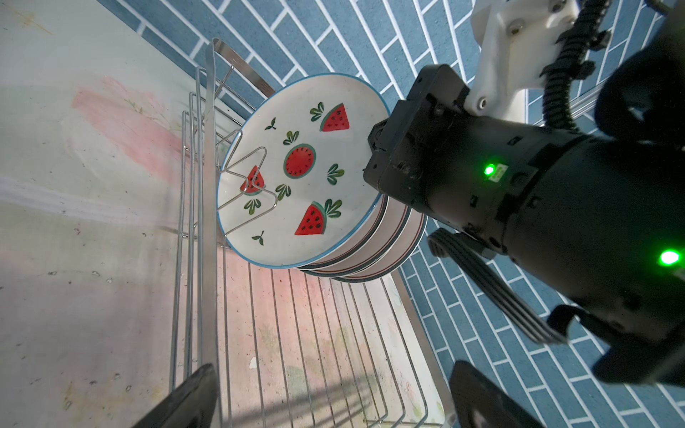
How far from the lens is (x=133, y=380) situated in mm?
166

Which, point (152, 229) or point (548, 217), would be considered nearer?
point (548, 217)

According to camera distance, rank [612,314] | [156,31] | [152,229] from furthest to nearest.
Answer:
1. [156,31]
2. [152,229]
3. [612,314]

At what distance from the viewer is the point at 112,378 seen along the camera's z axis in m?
0.158

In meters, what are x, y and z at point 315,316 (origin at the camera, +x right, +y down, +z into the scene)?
(-0.025, 0.112, 0.348)

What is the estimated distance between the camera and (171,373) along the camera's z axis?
0.184 meters

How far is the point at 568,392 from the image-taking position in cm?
51.6

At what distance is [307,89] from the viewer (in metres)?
0.257

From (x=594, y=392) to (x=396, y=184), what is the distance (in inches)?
28.21

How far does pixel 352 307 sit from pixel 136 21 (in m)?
0.527

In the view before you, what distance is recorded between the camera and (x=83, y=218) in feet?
0.613

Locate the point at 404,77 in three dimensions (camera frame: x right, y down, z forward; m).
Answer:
(0.145, -0.300, 0.490)

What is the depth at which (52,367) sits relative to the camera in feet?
0.462

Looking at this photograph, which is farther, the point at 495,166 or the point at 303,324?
the point at 303,324

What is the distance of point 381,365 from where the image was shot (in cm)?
42.8

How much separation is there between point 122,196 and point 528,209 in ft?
0.950

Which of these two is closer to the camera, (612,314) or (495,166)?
(612,314)

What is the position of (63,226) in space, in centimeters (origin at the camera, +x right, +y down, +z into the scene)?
(-19.7, -0.6, 17.5)

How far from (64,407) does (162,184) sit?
186 mm

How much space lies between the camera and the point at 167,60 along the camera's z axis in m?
0.357

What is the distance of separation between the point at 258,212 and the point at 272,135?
8.5 centimetres

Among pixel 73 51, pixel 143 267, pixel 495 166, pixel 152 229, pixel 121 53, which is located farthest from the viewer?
pixel 121 53

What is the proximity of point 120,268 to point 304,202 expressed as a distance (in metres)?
0.158
